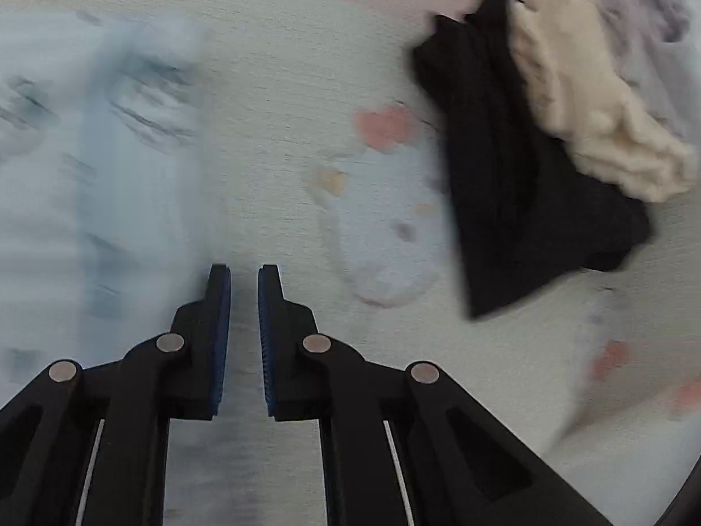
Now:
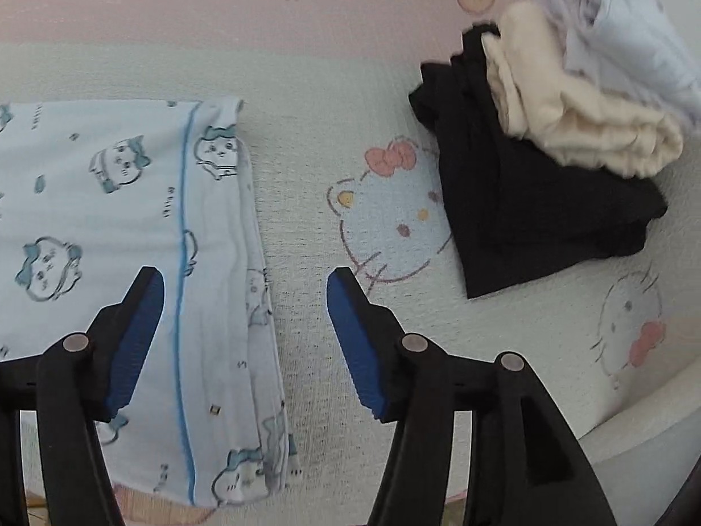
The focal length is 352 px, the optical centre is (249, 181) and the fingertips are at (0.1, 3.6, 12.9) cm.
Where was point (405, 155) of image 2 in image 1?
[405, 125]
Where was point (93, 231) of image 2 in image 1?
out of view
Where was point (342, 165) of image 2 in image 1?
[330, 132]
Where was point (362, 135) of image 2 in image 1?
[352, 92]
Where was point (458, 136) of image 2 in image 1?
[479, 115]
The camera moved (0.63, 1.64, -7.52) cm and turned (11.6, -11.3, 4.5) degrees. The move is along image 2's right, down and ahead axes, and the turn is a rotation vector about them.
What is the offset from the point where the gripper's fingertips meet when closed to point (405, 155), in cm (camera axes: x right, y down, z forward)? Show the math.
Match in image 1: (405, 125)
Lens distortion: small
Corrected for the turn = (405, 125) rotated by (-11.6, 11.3, -4.5) degrees = (491, 178)
Shift in x = 491 - 405 = 86 px
Pixels from centre = 491 - 249 = 242 px
Depth = (focal length * move right - pixels from centre * move ahead) / shift = (352 * 0.63 - 242 * (-7.52)) / 86 = (221.76 - (-1819.84)) / 86 = 2041.6 / 86 = 23.7 cm
Right of the camera: about 11.3 cm
Down from the camera: about -1.9 cm
Offset = (right, down, depth) - fingertips = (11.3, -1.9, 23.7) - (0.1, 3.6, 12.9) = (11.2, -5.5, 10.8) cm
Between the fingers? no
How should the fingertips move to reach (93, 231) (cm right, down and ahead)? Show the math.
Match in image 1: out of view, so can't triangulate
Estimated depth: about 17.4 cm
Right of the camera: about -8.4 cm
Down from the camera: about 2.7 cm
Offset = (right, down, depth) - fingertips = (-8.4, 2.7, 17.4) - (0.1, 3.6, 12.9) = (-8.5, -0.9, 4.5) cm
Between the fingers? no
